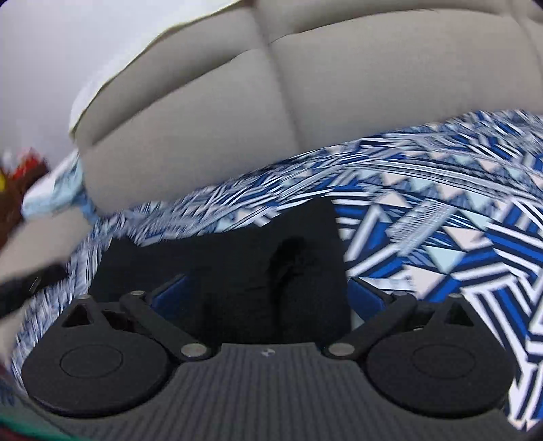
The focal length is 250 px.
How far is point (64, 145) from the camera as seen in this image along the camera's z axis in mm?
888

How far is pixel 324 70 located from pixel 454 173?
27.4 centimetres

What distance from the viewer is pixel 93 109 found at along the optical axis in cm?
51.3

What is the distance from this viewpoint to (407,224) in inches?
7.13

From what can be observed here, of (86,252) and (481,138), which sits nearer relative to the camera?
(481,138)

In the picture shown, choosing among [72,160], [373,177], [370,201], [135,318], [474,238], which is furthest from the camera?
[72,160]

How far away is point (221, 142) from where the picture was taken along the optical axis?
0.447 meters

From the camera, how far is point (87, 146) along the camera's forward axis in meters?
0.580

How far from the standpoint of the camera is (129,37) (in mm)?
505

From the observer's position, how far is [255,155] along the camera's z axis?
1.470ft

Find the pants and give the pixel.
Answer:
(238, 258)

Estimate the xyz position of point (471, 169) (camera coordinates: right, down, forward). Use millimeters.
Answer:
(209, -50, 198)

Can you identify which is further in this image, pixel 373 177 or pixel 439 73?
pixel 439 73

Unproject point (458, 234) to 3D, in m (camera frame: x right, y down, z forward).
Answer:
(0.140, 0.012, 0.150)

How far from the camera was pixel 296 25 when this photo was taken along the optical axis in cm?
36.4

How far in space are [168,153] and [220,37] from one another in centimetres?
25.7

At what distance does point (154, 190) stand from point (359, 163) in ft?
1.392

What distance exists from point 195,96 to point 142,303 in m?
0.451
